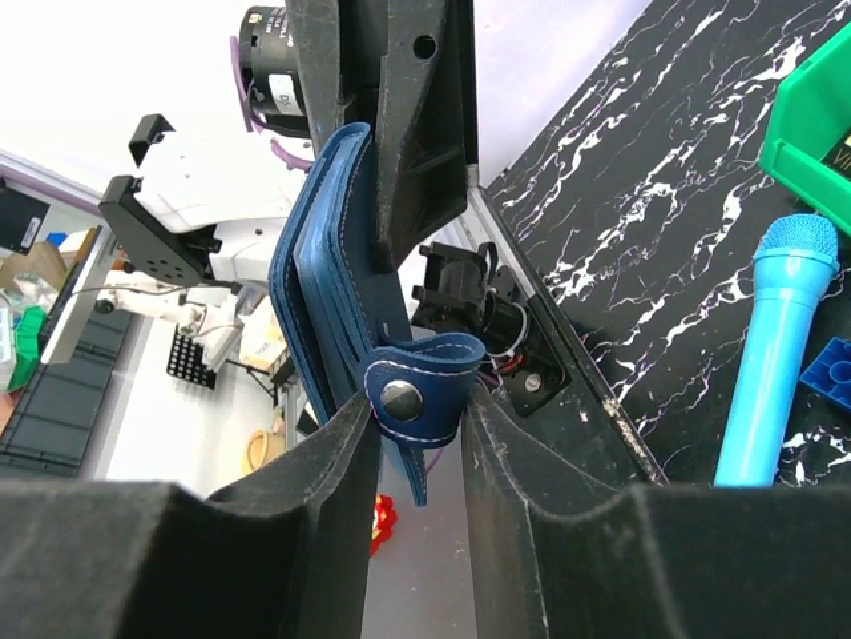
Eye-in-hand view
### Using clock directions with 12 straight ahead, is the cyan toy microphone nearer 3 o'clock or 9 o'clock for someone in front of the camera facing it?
9 o'clock

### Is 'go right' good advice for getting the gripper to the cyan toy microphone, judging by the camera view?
Yes

